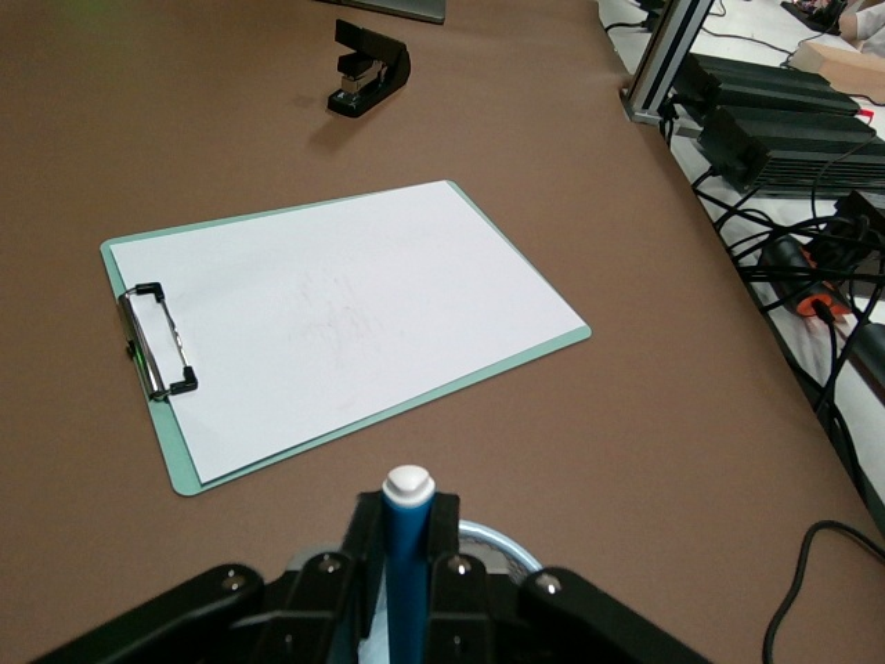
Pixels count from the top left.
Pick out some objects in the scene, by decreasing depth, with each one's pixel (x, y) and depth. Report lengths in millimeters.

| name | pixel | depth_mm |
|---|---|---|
| cardboard box | [852, 72] | 1012 |
| black stapler | [379, 65] | 600 |
| white paper sheet | [297, 327] | 369 |
| teal clipboard | [184, 477] | 286 |

